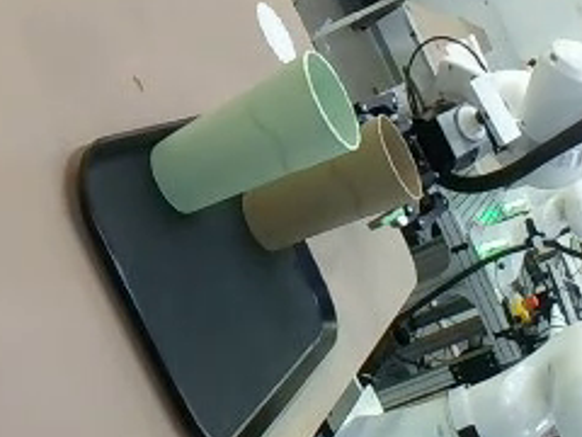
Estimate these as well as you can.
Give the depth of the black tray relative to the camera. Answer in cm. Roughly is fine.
75 cm
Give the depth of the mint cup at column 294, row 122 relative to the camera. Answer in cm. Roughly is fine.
65 cm
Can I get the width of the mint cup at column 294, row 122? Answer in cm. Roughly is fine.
7 cm
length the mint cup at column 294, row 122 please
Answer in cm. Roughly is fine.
17 cm
